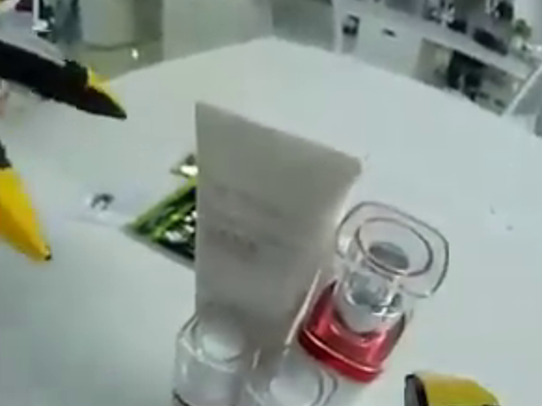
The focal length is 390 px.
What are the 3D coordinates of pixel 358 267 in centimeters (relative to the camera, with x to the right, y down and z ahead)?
(2.9, 2.0, 12.5)

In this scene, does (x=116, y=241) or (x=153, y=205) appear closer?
(x=116, y=241)

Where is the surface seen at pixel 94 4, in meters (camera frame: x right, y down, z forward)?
(-1.534, -1.873, 3.061)

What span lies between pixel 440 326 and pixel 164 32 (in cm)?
303.7

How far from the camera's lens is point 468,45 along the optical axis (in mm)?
2305

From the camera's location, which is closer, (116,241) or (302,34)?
(116,241)

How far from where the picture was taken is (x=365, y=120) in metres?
0.67

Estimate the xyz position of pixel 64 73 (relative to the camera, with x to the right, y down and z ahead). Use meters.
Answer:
(-0.143, -0.095, 0.244)

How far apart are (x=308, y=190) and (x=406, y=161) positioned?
0.48 metres

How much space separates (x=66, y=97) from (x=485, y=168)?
2.075 feet

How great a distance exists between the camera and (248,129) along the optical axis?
12.8cm

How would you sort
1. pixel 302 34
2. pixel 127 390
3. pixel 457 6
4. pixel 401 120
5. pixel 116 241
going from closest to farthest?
pixel 127 390
pixel 116 241
pixel 401 120
pixel 302 34
pixel 457 6

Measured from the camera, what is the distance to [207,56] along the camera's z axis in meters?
0.87

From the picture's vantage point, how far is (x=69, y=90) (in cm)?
25.3

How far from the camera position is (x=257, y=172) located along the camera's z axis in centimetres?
13.2

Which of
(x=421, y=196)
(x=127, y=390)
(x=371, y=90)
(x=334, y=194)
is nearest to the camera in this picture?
(x=334, y=194)

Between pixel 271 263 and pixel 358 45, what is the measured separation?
2.38 metres

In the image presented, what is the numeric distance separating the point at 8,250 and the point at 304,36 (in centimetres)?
198.1

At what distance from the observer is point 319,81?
2.713 ft

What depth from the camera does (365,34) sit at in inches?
86.61

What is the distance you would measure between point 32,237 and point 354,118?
23.67 inches

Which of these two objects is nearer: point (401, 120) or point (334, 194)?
point (334, 194)

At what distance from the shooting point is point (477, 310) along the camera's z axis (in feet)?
1.11
